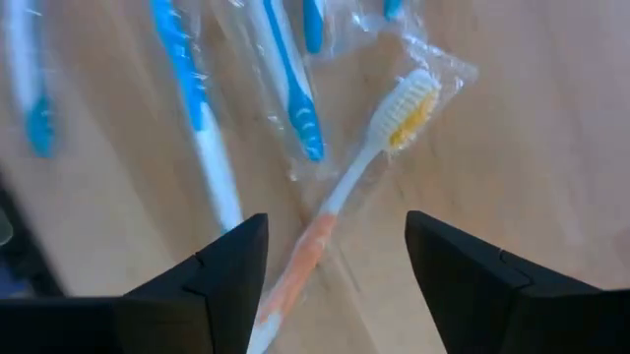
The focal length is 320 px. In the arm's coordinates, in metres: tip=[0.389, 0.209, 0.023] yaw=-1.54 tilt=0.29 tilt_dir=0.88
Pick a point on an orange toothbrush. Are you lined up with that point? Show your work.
Orange toothbrush: pixel (325, 212)
Going straight down, the gripper lands at: (352, 208)
Error right in the image ~ -0.011 m
Error up in the image ~ -0.003 m
Image right, in the arm's axes = (cos(yaw), sin(yaw)) = (cos(-1.54), sin(-1.54)) = (0.031, -1.000)
Image up, in the arm's axes = (-sin(yaw), cos(yaw)) = (1.000, 0.031)
Move = error right * image right + error up * image up = -0.011 * (0.031, -1.000) + (-0.003) * (1.000, 0.031) = (-0.003, 0.011) m
New position = tip + move = (0.389, 0.209) + (-0.003, 0.011) = (0.386, 0.220) m
Distance to move = sqrt((-0.003)**2 + 0.011**2) = 0.011 m
Lined up (within 0.02 m)? 0.011 < 0.02, so yes
